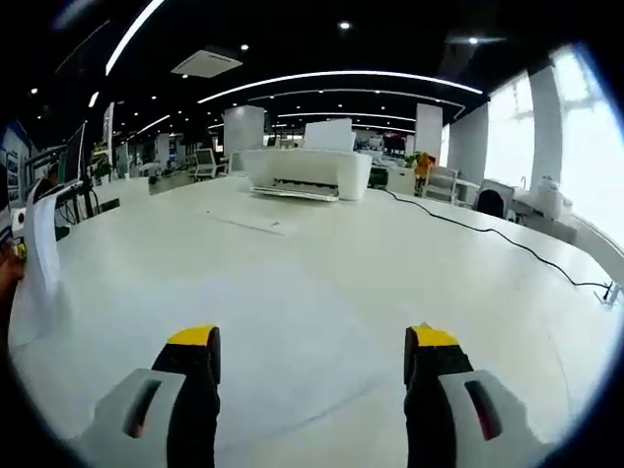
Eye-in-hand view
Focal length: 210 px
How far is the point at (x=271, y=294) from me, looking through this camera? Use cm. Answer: Maybe 21.4 cm.
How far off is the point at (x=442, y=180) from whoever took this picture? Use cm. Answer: Roughly 245.4 cm.
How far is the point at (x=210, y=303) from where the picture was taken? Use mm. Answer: It's roughly 188 mm from the lens.
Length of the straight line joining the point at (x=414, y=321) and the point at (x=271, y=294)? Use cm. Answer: About 15.2 cm.
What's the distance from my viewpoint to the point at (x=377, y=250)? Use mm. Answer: It's 321 mm away.
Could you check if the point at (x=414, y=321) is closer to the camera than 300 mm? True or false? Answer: True
